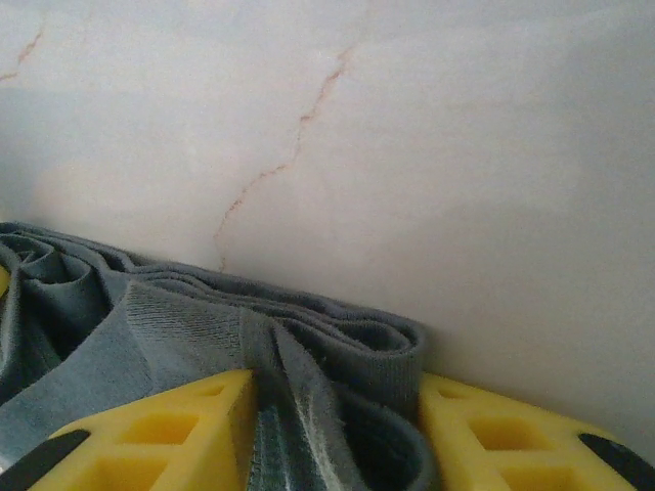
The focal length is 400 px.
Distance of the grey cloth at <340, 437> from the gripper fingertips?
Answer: About 24 millimetres
